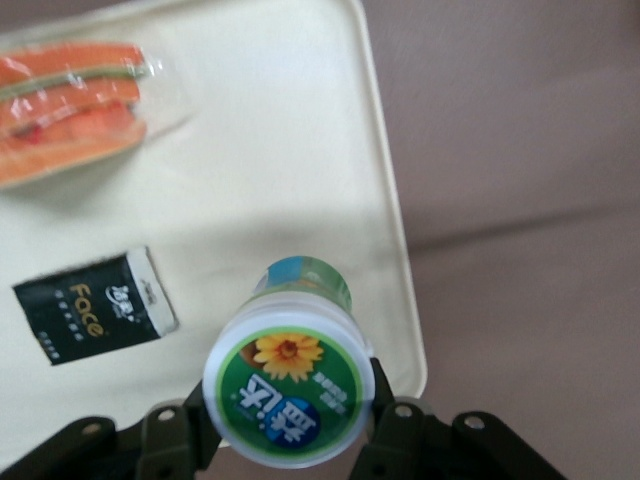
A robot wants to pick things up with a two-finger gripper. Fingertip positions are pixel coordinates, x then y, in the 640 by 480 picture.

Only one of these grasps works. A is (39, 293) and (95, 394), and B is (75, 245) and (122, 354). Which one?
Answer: B

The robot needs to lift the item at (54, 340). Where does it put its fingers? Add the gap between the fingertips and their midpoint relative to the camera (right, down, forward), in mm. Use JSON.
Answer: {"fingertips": [[82, 242], [130, 353]], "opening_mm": 76, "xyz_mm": [-135, 37, 238]}

